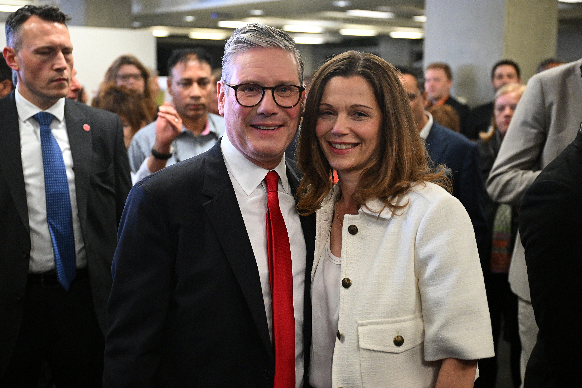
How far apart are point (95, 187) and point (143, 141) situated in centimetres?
96

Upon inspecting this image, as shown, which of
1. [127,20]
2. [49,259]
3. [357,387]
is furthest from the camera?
[127,20]

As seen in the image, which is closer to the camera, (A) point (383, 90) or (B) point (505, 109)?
(A) point (383, 90)

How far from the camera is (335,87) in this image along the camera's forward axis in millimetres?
1562

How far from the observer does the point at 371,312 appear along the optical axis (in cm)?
141

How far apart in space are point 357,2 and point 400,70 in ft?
20.6

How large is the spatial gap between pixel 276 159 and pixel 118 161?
1.17 meters

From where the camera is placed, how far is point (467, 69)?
647 cm

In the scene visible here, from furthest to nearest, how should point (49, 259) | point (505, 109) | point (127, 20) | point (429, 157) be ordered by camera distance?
point (127, 20) → point (505, 109) → point (49, 259) → point (429, 157)

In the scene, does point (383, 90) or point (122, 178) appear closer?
point (383, 90)

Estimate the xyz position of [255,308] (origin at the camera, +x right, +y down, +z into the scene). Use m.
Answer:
(-0.10, 0.31, 1.42)

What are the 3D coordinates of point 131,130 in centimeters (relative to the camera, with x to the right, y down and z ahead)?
(-116, -46, 383)

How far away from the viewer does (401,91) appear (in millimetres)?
1571

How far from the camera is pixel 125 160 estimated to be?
2.52m

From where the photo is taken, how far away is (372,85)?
1.55 metres

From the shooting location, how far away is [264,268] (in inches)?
59.5

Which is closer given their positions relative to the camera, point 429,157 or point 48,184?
point 429,157

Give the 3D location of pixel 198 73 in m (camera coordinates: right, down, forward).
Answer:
(-0.59, -0.77, 3.36)

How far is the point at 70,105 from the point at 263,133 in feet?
4.45

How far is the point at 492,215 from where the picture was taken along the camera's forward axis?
3.35 meters

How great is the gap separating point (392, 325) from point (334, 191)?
49cm

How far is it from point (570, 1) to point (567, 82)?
775cm

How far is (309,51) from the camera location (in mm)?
5559
